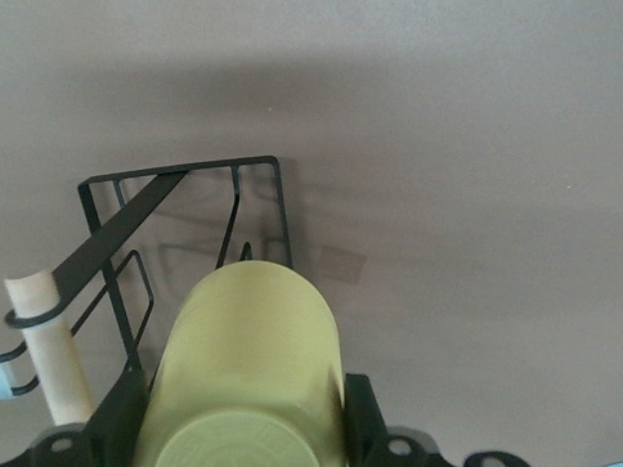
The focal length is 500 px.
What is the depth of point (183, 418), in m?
0.123
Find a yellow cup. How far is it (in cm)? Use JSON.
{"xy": [242, 389], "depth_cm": 12.4}
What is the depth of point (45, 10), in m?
0.293
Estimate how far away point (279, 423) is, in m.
0.121
